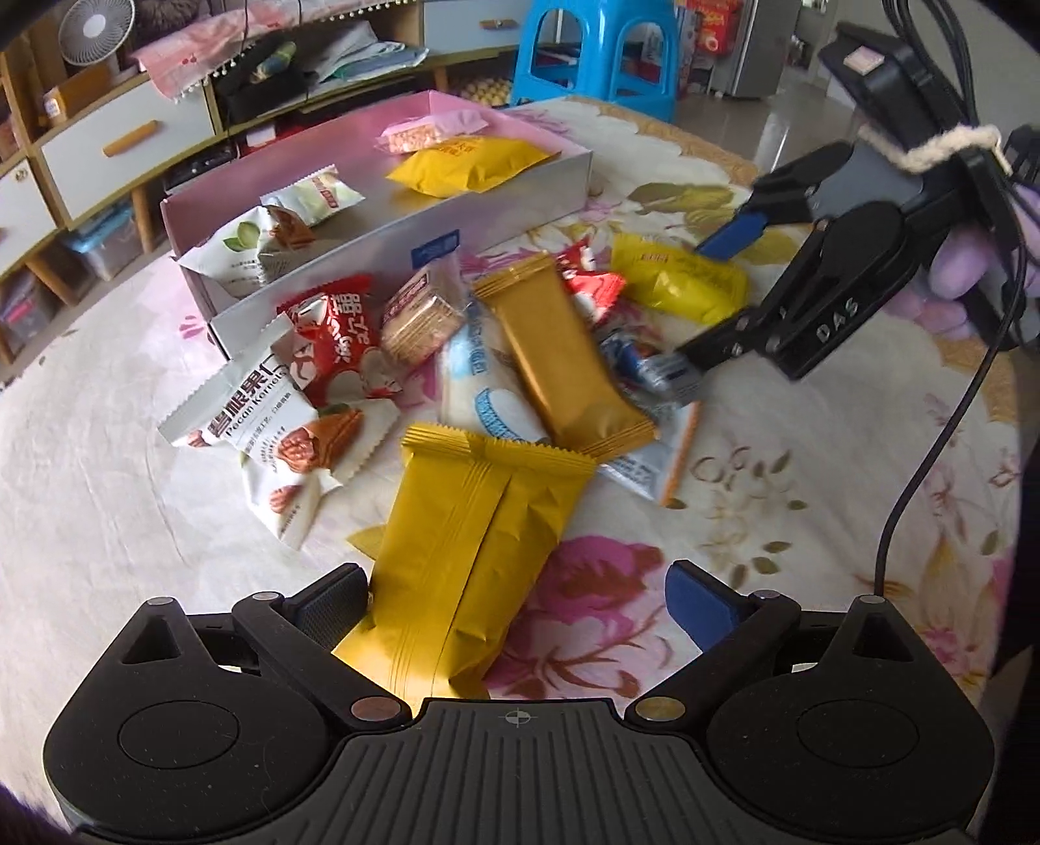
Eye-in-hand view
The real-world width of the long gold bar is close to 0.036m.
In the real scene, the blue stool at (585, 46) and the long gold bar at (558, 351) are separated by 1.086m, point to point.
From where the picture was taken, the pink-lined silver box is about 0.247m away.
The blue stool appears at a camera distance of 0.818m.
